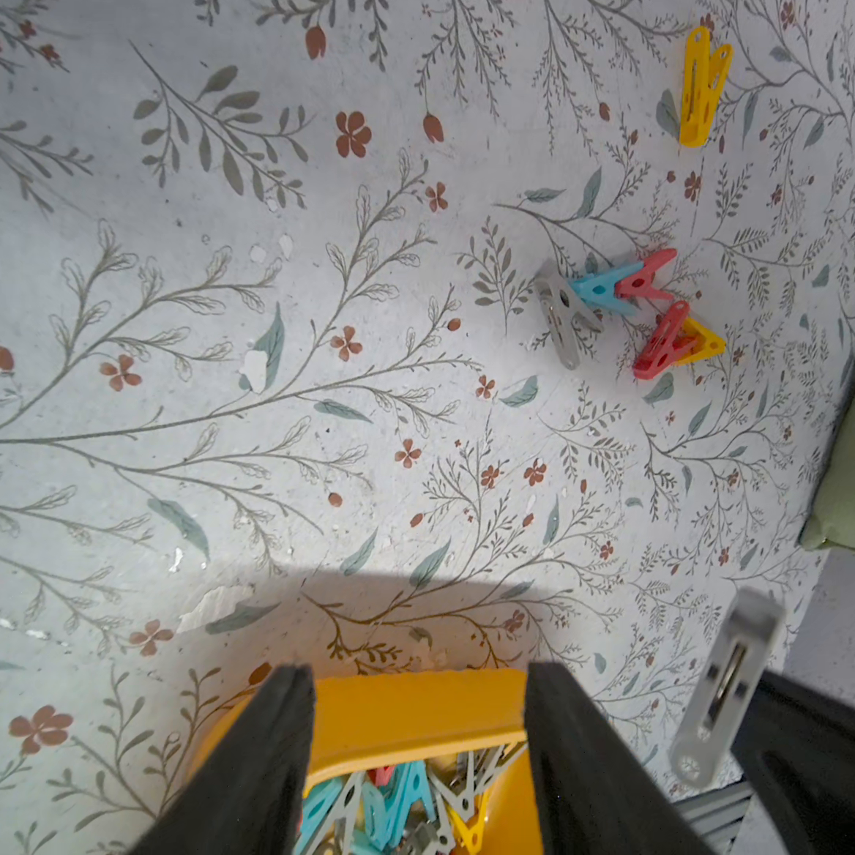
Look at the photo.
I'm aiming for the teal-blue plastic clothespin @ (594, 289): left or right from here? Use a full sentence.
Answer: The side of the gripper that the teal-blue plastic clothespin @ (594, 289) is on is the right.
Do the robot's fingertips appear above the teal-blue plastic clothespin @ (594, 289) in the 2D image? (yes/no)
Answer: No.
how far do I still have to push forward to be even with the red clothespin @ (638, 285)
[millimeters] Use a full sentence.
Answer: The along-axis distance from the fingertips to the red clothespin @ (638, 285) works out to 231 mm.
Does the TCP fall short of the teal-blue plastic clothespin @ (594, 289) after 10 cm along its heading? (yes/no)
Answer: yes
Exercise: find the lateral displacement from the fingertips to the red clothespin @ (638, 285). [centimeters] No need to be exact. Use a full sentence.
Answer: The left-right offset of the red clothespin @ (638, 285) with respect to the end effector is 12 cm right.
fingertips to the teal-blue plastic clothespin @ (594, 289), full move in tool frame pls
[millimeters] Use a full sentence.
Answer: In the tool frame, the offset from the fingertips to the teal-blue plastic clothespin @ (594, 289) is 93 mm right, 21 mm up and 216 mm forward.
